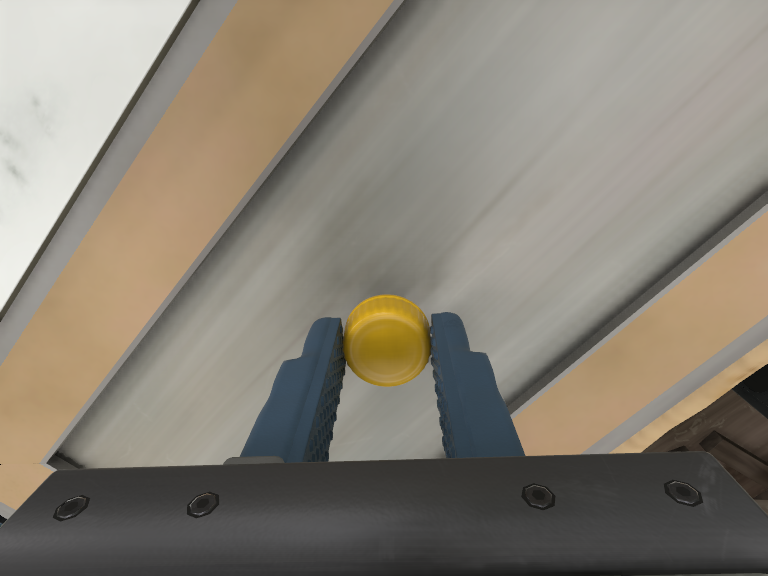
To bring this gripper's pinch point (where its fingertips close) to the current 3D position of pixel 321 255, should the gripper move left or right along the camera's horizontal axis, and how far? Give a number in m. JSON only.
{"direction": "left", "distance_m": 0.028}

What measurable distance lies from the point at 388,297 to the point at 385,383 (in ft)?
0.100

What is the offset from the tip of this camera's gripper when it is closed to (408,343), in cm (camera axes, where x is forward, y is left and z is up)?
(-1.2, -0.7, 0.0)

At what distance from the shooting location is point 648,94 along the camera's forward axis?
0.536 feet

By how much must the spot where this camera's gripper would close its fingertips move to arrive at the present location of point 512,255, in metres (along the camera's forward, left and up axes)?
(0.024, -0.053, 0.033)

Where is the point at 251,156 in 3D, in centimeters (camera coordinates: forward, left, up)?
(16.6, 5.0, 4.9)

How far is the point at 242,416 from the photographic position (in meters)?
0.222

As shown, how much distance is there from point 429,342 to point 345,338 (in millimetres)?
29

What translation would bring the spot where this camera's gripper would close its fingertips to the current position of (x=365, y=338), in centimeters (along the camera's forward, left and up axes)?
(-1.2, 0.8, 0.2)

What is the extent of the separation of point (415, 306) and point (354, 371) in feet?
0.103

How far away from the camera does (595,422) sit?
207 millimetres

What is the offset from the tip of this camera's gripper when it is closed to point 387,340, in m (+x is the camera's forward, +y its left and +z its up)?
(-0.012, 0.000, 0.001)

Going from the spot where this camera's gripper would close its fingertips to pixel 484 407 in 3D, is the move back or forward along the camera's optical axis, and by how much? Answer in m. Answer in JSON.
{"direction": "back", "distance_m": 0.058}

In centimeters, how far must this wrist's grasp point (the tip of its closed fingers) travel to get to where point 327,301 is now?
4.5

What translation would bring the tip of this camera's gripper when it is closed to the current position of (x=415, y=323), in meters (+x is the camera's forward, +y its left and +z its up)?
(-0.015, -0.009, 0.007)

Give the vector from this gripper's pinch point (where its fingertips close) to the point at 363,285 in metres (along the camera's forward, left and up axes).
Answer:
(0.031, 0.010, 0.020)

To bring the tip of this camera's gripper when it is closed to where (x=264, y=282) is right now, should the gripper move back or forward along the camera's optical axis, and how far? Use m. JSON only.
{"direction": "forward", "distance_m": 0.032}

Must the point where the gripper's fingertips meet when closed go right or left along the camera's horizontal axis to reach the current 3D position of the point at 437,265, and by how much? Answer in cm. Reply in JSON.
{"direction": "right", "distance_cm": 2.2}

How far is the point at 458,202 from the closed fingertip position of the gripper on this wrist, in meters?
0.063

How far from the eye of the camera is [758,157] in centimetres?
17.0
